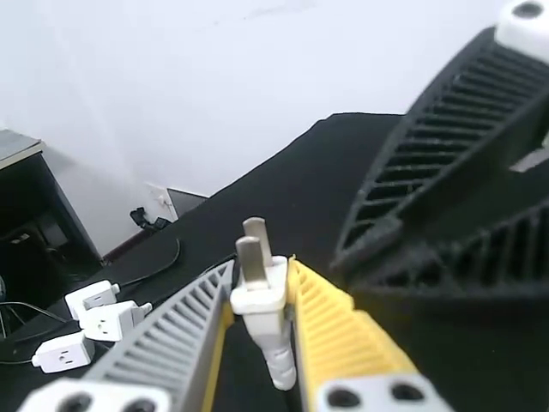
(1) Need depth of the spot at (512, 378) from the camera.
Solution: 28.6 cm.
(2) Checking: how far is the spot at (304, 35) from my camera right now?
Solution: 82.7 cm.
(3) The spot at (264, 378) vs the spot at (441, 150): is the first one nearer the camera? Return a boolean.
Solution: False
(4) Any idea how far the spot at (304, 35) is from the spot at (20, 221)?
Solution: 122.2 cm.
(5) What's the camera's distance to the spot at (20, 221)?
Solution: 142.9 cm.
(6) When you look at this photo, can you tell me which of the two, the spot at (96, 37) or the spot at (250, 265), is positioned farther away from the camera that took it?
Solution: The spot at (96, 37).
